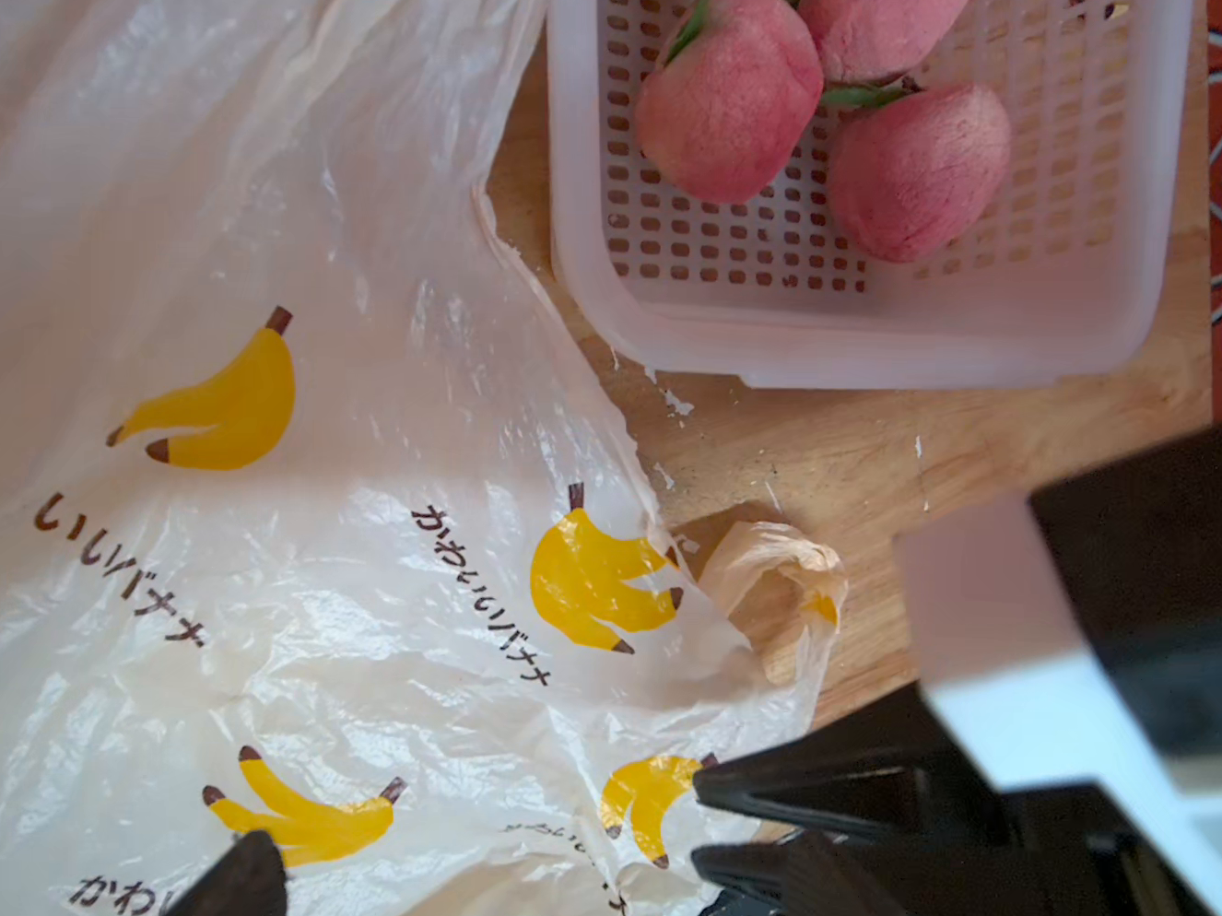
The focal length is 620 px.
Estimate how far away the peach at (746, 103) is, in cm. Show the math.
Real size ≈ 6.0 cm
Edges: (663, 52), (799, 136)
Size in the image = √((799 − 663)² + (136 − 52)²) = 160 px
Distance = focal length × real size / size in the image = 620 × 6.0 / 160 = 23.2 cm
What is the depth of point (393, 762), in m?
0.245
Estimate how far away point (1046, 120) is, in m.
0.271
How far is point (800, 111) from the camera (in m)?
0.237
